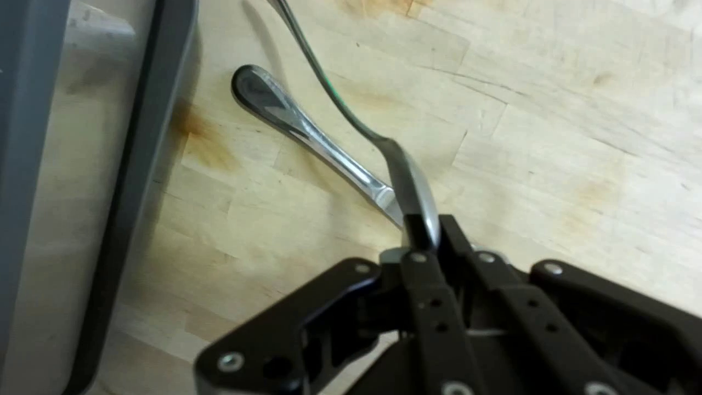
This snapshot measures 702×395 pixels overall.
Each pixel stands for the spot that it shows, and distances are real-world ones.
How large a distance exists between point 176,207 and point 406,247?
0.19 meters

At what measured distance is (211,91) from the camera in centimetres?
26.0

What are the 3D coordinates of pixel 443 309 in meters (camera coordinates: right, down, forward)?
(0.021, 0.026, 0.095)

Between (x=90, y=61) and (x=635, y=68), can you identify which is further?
(x=635, y=68)

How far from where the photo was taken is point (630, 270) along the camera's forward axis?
249mm

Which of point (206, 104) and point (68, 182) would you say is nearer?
point (68, 182)

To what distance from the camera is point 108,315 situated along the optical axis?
0.24 m

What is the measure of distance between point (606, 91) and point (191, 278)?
0.959 ft

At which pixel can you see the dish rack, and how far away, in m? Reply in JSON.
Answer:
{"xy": [80, 181], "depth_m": 0.190}

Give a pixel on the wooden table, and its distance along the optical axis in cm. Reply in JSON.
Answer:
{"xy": [548, 164], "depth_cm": 24.3}

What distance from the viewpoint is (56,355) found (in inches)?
8.70

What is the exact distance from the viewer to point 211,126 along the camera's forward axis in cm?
26.5

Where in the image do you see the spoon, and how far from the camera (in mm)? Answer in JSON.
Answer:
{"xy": [402, 173], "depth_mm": 164}

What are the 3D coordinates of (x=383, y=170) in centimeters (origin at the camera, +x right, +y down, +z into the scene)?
(1.9, -1.8, 25.7)

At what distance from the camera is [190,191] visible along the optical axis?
276 mm

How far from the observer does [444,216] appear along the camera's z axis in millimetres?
164

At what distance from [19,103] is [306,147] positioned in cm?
14.5

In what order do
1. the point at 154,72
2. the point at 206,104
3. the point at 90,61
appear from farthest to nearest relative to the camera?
the point at 206,104
the point at 154,72
the point at 90,61

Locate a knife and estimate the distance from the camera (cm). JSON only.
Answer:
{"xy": [329, 151], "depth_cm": 25.6}

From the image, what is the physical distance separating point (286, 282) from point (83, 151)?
146 millimetres

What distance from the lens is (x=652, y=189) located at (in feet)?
0.78
